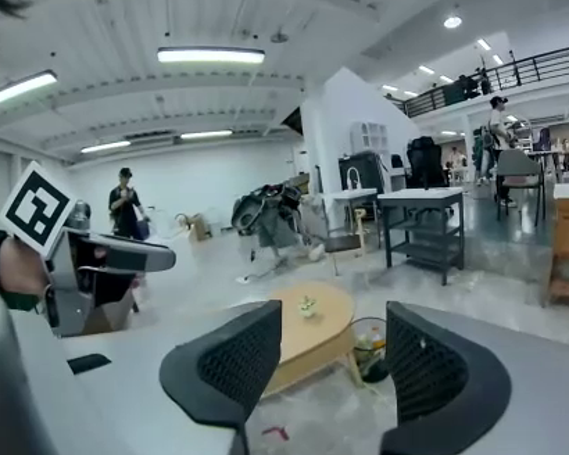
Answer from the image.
**What depth does the camera see the coffee table seen at x=310, y=335 at? I need it in metres.**
About 0.75 m.

**How far away does the spot at x=211, y=65 sit from the point where this was shot? I need it in metres.**
I'd estimate 2.52 m.

**Depth reading at the spot at x=400, y=268? I need it in metres.**
Roughly 1.94 m from the viewpoint.

